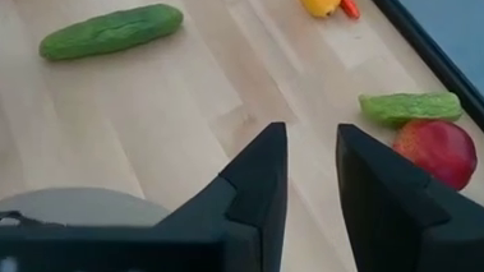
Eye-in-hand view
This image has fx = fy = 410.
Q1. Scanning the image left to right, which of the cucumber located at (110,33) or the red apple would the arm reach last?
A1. The red apple

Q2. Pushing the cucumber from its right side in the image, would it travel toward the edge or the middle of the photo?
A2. The edge

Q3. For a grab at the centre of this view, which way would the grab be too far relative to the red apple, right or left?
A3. Left

